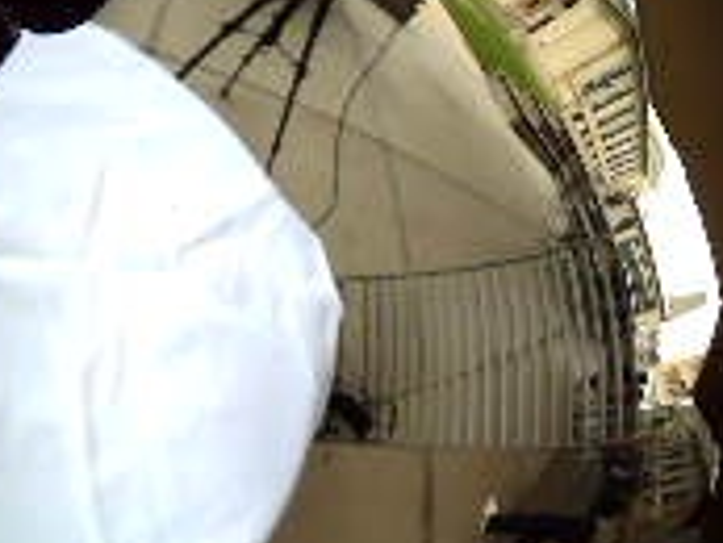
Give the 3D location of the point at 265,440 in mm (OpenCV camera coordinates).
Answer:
(-105, 200, 327)

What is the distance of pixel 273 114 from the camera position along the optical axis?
1.603 meters

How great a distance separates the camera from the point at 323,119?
1.931 meters

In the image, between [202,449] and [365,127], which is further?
[365,127]

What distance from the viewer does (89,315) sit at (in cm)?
23.7

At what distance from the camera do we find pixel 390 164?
89.51 inches

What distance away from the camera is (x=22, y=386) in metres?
0.170

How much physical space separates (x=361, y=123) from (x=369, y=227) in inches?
34.43

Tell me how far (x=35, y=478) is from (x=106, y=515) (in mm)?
81

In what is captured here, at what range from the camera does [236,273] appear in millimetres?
369

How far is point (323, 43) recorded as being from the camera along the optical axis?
2.289 metres

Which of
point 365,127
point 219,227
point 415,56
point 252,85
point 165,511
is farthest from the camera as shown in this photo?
point 415,56

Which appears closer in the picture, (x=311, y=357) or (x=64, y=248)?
(x=64, y=248)

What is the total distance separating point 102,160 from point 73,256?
127 mm

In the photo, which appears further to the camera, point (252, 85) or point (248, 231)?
point (252, 85)

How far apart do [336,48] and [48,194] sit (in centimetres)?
283.1

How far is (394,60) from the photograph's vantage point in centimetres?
303.6

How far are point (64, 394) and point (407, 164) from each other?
98.76 inches

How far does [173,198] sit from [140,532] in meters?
0.385

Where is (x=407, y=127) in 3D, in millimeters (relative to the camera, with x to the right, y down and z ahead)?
(435, -1236, 2644)

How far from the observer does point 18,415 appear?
159 mm

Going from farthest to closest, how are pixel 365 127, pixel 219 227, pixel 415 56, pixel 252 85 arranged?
pixel 415 56 → pixel 365 127 → pixel 252 85 → pixel 219 227

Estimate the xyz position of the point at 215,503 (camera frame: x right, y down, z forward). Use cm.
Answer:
(-14.5, 25.4, 26.3)
